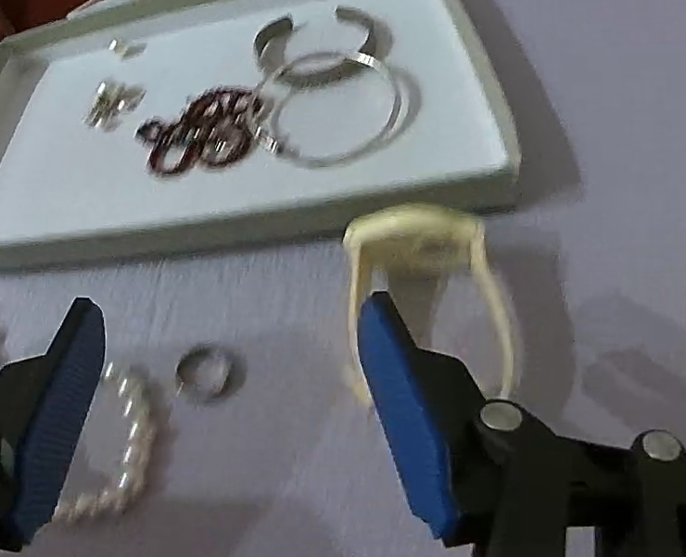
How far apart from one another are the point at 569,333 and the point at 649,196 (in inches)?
2.91

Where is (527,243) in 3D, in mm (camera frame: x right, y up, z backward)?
(72, 11, -215)

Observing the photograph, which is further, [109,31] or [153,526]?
[109,31]

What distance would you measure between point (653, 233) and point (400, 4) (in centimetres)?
19.6

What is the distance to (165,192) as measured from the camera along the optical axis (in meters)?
0.254

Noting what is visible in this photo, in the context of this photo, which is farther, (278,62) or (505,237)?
(278,62)

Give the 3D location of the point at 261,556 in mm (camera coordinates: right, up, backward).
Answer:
(-21, -90, -167)

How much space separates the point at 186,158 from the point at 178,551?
177 mm

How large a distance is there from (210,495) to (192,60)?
0.799 feet

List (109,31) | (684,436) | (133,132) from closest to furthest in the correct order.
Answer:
(684,436) < (133,132) < (109,31)

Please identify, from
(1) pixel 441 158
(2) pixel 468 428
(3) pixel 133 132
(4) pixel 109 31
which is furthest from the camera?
(4) pixel 109 31

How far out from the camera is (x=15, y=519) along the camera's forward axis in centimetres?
6.3

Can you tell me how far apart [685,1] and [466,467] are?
33.5 centimetres

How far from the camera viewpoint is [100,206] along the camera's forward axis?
0.255m

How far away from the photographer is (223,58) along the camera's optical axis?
0.305m

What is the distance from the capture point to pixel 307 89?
10.97 inches

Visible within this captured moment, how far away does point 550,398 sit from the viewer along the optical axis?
18.2cm

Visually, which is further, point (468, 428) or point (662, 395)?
point (662, 395)

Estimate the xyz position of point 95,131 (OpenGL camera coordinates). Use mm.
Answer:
(-137, 80, -289)

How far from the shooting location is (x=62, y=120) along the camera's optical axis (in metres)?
0.299

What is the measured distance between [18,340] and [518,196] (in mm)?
220

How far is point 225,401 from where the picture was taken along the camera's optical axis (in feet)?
0.647

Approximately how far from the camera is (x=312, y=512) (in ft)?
0.568
